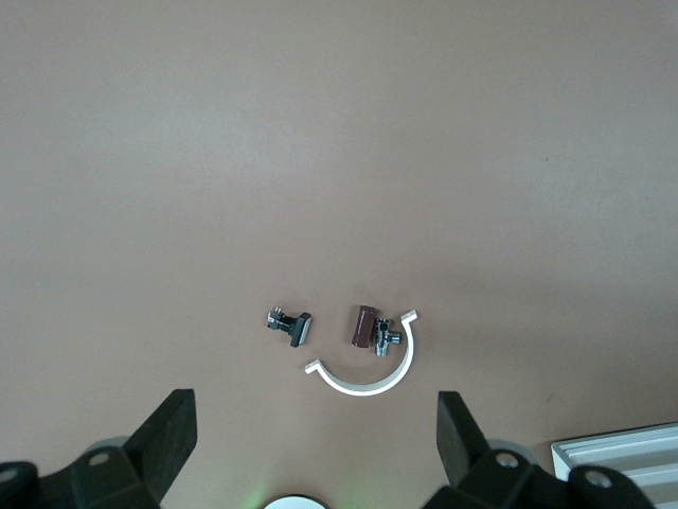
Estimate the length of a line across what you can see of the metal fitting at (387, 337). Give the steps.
Physical size ≈ 4.2 cm
Endpoints: (374, 337), (400, 337)
Apparent size = 400 - 374 = 26 px
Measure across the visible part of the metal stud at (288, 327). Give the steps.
Physical size ≈ 6.4 cm
Endpoints: (267, 324), (307, 331)
Apparent size = √((307 - 267)² + (331 - 324)²) = 41 px
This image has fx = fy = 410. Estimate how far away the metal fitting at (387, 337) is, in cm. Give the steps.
Depth = focal length · physical size / apparent size = 410 · 4.2 / 26 = 66.2 cm
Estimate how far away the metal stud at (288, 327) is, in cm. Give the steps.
Depth = focal length · physical size / apparent size = 410 · 6.4 / 41 = 64.0 cm
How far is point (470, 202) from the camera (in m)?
0.627
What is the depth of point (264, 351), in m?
0.672
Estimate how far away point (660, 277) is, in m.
0.636
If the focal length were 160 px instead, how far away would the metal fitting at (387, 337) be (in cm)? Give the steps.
Depth = focal length · physical size / apparent size = 160 · 4.2 / 26 = 25.8 cm
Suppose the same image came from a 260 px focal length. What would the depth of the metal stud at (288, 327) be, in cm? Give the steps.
Depth = focal length · physical size / apparent size = 260 · 6.4 / 41 = 40.6 cm
